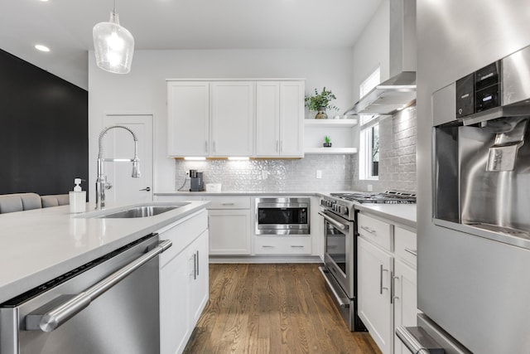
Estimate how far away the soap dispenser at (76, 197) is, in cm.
153.8
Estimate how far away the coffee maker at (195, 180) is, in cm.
396.7
